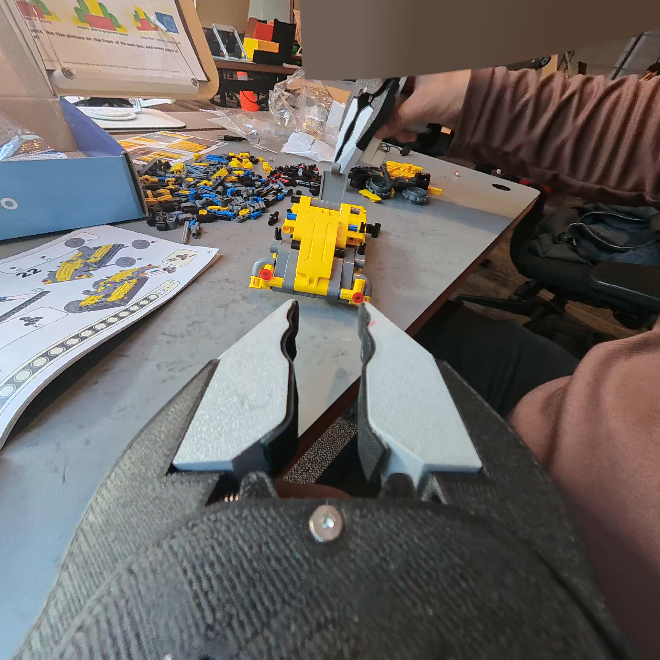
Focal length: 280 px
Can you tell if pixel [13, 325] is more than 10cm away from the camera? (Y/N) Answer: Y
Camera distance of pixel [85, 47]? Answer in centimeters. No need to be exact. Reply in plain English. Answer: From where the picture was taken, pixel [85, 47] is about 39cm away.
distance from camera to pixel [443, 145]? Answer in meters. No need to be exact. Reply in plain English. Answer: The estimated depth of pixel [443, 145] from the camera is 0.37m.
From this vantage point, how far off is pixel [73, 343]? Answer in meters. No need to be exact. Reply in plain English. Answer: Pixel [73, 343] sits 0.15m from the camera.
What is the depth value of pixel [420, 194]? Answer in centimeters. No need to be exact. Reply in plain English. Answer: The z-distance from the camera to pixel [420, 194] is 40cm.
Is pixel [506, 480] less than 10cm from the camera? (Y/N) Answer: Y
